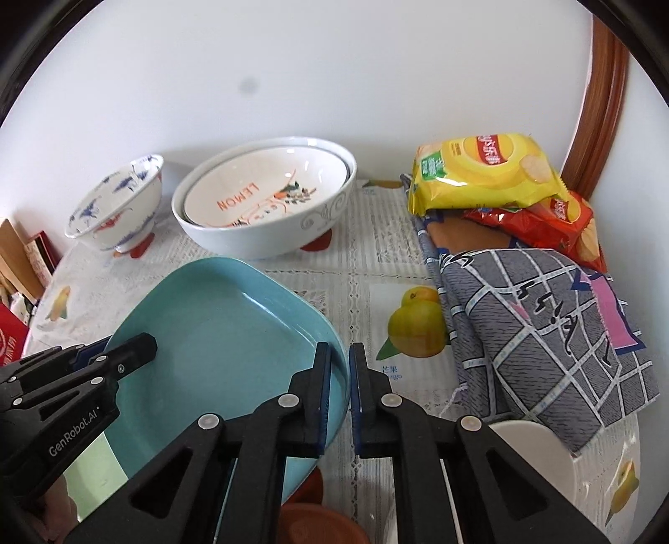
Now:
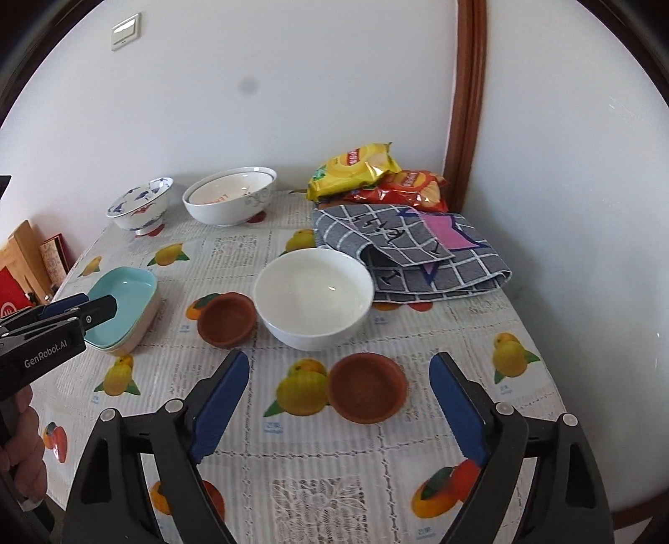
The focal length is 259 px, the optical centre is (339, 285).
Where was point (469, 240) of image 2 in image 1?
[629, 332]
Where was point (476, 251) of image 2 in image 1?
[637, 356]
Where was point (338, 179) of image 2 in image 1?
[468, 186]
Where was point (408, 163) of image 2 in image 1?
hidden
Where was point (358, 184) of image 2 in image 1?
[503, 204]
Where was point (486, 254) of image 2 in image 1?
[645, 363]
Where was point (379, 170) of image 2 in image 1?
[541, 190]
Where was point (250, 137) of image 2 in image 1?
[298, 87]
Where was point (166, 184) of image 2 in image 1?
[155, 166]
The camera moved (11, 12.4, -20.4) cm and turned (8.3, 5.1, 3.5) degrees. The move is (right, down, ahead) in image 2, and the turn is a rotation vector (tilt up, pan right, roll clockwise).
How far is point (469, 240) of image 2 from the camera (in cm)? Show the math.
Same point in image 1: (629, 332)
Lens distortion: too large to triangulate
Estimated depth ≈ 36.4 cm
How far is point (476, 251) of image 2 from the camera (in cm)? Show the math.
Same point in image 1: (637, 356)
Lens distortion: too large to triangulate
Estimated depth ≈ 33.8 cm
